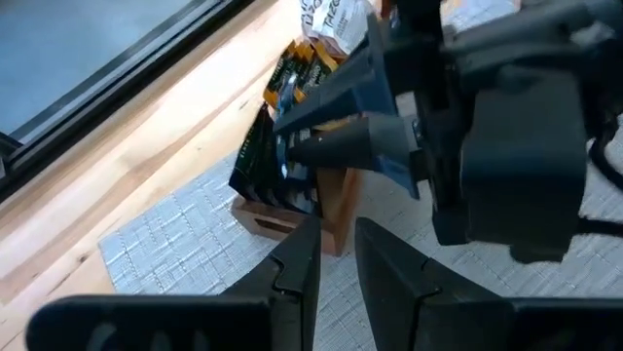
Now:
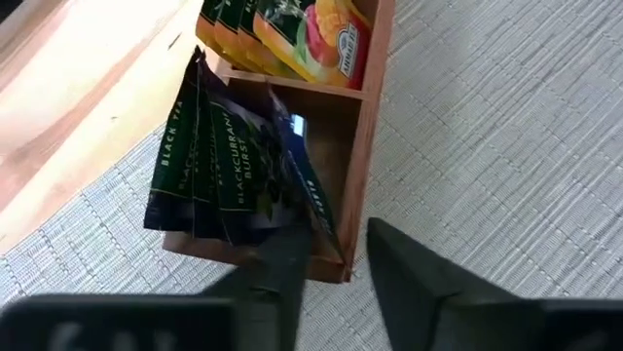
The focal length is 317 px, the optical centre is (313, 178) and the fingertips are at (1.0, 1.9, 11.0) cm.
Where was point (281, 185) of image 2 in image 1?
[304, 183]
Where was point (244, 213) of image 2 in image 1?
[281, 191]
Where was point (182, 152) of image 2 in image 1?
[251, 152]
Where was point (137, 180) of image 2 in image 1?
[209, 188]
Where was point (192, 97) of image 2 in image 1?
[260, 125]
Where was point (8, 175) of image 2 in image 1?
[129, 180]
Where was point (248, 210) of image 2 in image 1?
[285, 188]
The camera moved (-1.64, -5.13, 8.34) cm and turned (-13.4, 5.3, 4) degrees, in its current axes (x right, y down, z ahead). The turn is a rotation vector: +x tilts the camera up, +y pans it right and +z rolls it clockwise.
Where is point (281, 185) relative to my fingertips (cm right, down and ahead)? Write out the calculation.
In image 1: (304, 183)
Lens distortion: small
Without the rotation = (304, 183) rotated by (13.4, -5.3, -4) degrees = (272, 109)
Disparity in y = 109 - 185 = -76 px
Pixels from centre = 109 - 178 = -69 px
Depth = (focal length · move down - pixels from centre · move ahead) / disparity = (317 · (-5.13) - (-69) · 8.34) / (-76) = (-1626.21 - (-575.46)) / (-76) = -1050.75 / (-76) = 13.8 cm
Right of the camera = (x - centre x) · depth / focal length = (281 - 313) · 13.8 / 317 = -1.4 cm
Down from the camera = (y - centre y) · depth / focal length = (185 - 178) · 13.8 / 317 = 0.3 cm
From the fingertips = (right, down, depth) - fingertips = (-1.4, 0.3, 13.8) - (1.0, 1.9, 11.0) = (-2.4, -1.6, 2.8) cm
Between the fingers? no
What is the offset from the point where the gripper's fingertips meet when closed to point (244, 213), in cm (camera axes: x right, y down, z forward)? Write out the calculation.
In image 1: (281, 191)
Lens distortion: small
Without the rotation = (281, 191) rotated by (13.4, -5.3, -4) degrees = (248, 119)
Disparity in y = 119 - 213 = -94 px
Pixels from centre = 119 - 178 = -59 px
Depth = (focal length · move down - pixels from centre · move ahead) / disparity = (317 · (-5.13) - (-59) · 8.34) / (-94) = (-1626.21 - (-492.06)) / (-94) = -1134.15 / (-94) = 12.1 cm
Right of the camera = (x - centre x) · depth / focal length = (244 - 313) · 12.1 / 317 = -2.6 cm
Down from the camera = (y - centre y) · depth / focal length = (213 - 178) · 12.1 / 317 = 1.3 cm
From the fingertips = (right, down, depth) - fingertips = (-2.6, 1.3, 12.1) - (1.0, 1.9, 11.0) = (-3.6, -0.6, 1.1) cm
Between the fingers? maybe
